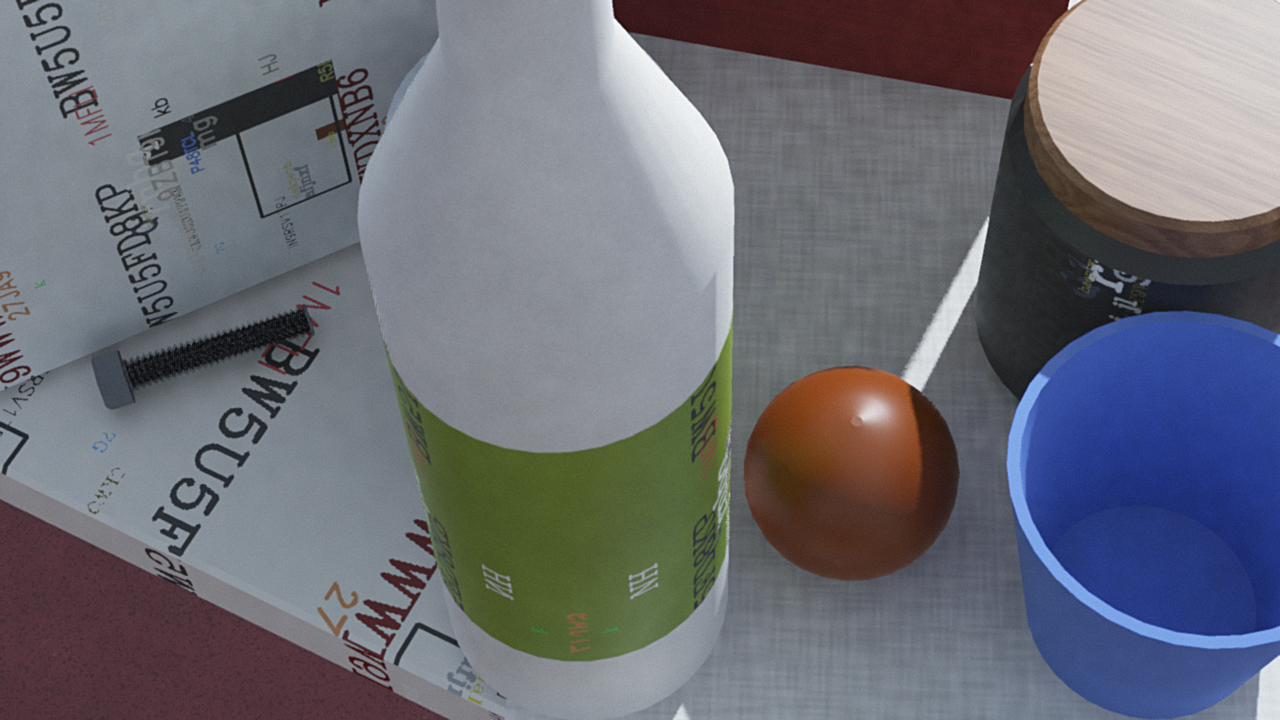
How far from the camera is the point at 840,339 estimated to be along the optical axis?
0.662 m

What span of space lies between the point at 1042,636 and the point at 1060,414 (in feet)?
0.193

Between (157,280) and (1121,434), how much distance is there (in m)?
0.271

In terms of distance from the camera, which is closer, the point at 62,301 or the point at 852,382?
the point at 852,382

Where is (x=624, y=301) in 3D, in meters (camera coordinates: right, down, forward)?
(-0.003, -0.011, 0.440)

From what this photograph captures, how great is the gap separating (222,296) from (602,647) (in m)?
0.180

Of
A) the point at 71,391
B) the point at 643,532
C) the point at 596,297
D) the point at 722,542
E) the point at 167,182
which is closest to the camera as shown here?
the point at 596,297

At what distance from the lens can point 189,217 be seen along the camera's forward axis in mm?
636

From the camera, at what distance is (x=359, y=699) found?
1.552 metres

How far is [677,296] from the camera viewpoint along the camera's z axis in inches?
17.61

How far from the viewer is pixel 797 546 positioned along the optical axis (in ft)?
1.944

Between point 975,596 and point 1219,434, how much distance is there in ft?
0.256

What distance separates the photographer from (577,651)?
565 mm

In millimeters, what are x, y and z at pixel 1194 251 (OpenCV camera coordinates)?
(134, -26, 556)

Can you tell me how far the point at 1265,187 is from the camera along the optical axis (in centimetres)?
55.3

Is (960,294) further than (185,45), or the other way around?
(960,294)

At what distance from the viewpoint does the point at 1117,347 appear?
574mm
